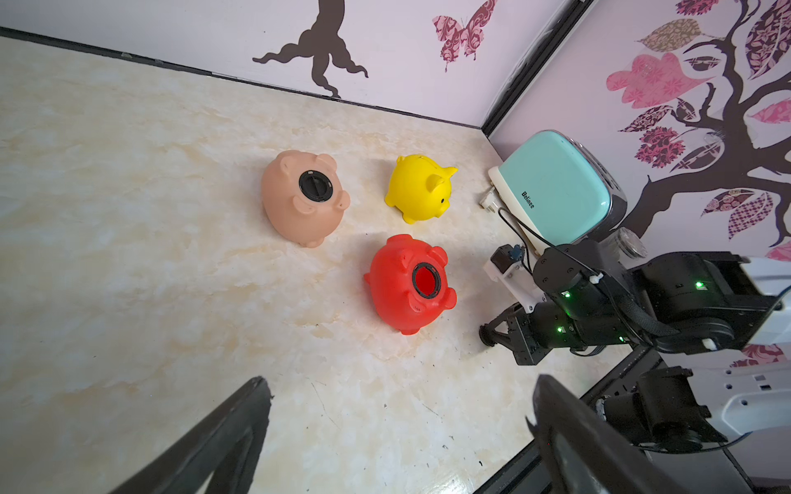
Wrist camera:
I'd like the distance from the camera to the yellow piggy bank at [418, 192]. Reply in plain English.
Along the camera's viewing axis, the yellow piggy bank at [418, 192] is 472 mm out.
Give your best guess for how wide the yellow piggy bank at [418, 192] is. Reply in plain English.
Side to side, the width of the yellow piggy bank at [418, 192] is about 109 mm.
